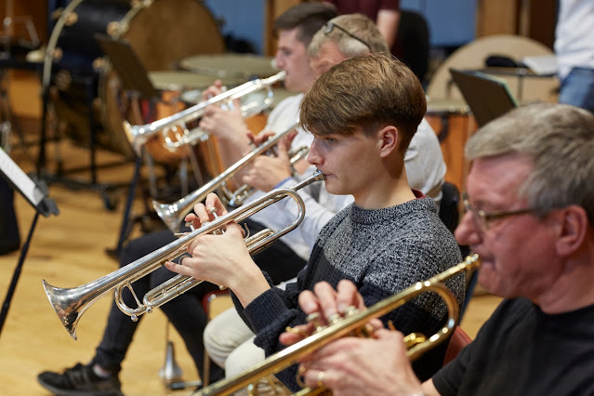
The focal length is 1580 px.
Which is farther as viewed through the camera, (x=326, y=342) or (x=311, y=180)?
(x=311, y=180)

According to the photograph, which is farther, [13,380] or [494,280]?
[13,380]

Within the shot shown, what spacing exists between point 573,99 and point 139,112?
293cm

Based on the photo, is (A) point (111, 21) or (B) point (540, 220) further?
(A) point (111, 21)

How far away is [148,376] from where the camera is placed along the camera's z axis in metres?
5.68

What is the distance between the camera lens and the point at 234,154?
5391 millimetres

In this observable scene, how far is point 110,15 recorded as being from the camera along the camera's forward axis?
10.1 m

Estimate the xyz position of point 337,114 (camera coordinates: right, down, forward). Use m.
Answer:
(0.08, -0.16, 3.07)

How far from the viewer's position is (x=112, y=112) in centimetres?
1002

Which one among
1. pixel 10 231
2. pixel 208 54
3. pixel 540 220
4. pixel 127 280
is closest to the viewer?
pixel 540 220

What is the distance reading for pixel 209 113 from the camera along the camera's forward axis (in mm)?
5445

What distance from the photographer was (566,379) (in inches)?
84.1

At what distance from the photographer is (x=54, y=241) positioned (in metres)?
8.64

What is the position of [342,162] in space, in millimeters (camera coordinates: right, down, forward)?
(91, -72, 3180)

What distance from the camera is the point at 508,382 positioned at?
89.4 inches

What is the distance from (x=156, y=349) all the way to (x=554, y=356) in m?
4.03

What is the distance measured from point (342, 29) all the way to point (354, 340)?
2.60 meters

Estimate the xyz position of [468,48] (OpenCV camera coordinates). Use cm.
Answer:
(107, -93, 988)

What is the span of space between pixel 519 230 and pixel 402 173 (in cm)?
111

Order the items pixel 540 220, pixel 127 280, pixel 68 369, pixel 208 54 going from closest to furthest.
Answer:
1. pixel 540 220
2. pixel 127 280
3. pixel 68 369
4. pixel 208 54

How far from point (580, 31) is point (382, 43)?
94.6 inches

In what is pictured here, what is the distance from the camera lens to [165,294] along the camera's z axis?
360 cm

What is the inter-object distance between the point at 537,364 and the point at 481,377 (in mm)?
185
